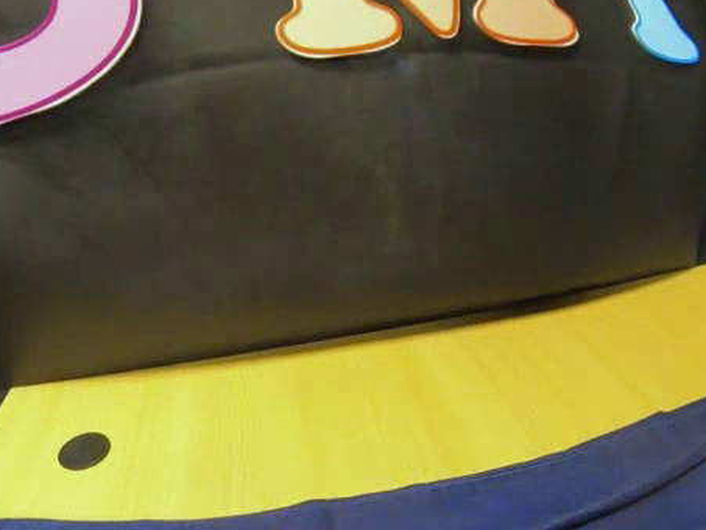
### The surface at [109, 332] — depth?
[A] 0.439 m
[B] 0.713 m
[A]

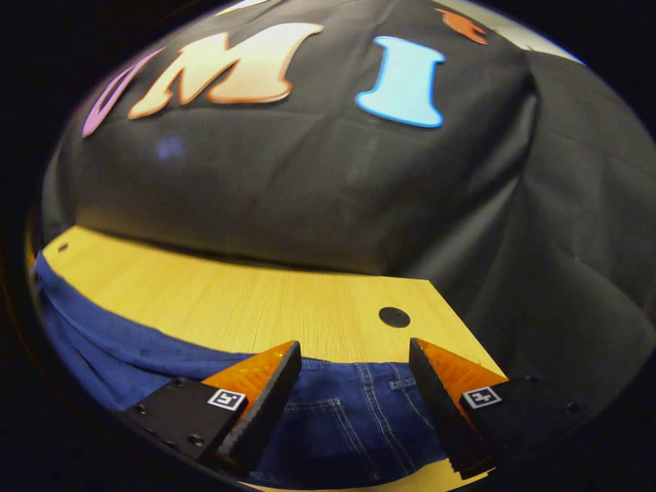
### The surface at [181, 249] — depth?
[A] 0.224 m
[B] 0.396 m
[B]

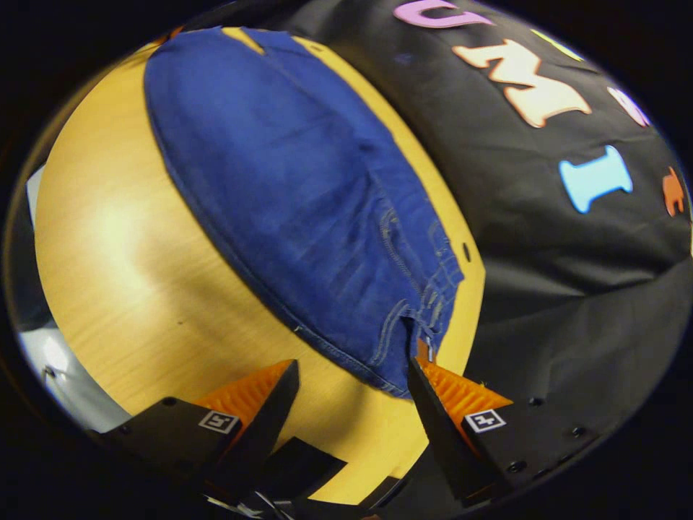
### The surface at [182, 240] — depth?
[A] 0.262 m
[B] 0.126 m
[B]

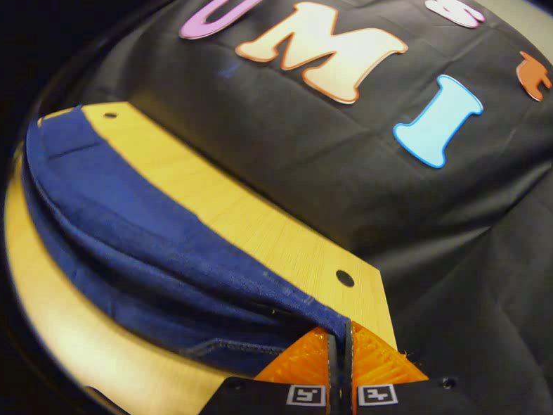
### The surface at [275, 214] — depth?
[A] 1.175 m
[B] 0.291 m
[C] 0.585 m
[C]

